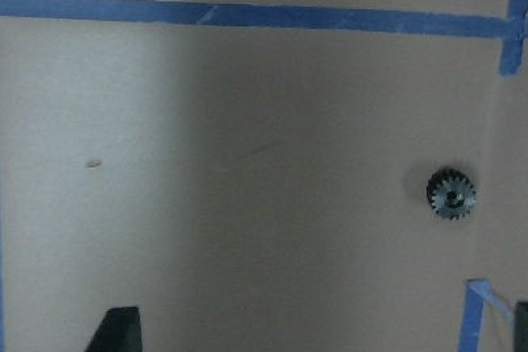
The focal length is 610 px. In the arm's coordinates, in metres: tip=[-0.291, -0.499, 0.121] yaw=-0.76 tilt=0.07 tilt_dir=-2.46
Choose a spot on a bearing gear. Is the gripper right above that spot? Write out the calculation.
Bearing gear: at (452, 197)
Spot straight below the gripper: (306, 168)
Offset right in the picture: about 0.068 m
Offset up in the picture: about -0.014 m
Picture right, in the arm's axes = (cos(yaw), sin(yaw)) = (cos(-0.76), sin(-0.76)) = (0.725, -0.689)
Picture up, in the arm's axes = (-sin(yaw), cos(yaw)) = (0.689, 0.725)
Move = offset right * picture right + offset up * picture up = 0.068 * (0.725, -0.689) + (-0.014) * (0.689, 0.725) = (0.040, -0.057) m
Goal = tip + move = (-0.291, -0.499) + (0.040, -0.057) = (-0.251, -0.556) m
Distance to move = sqrt(0.040^2 + (-0.057)^2) = 0.070 m
Lined up (within 0.02 m)? 0.070 >= 0.02, so no
